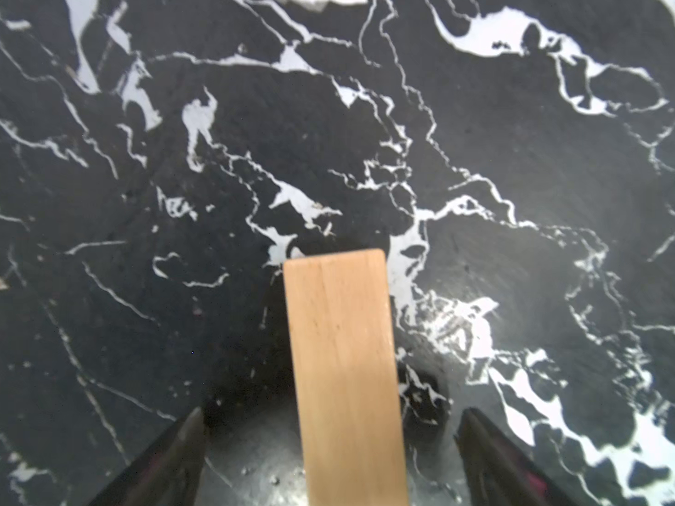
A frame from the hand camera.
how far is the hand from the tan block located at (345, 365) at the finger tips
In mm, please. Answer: 24
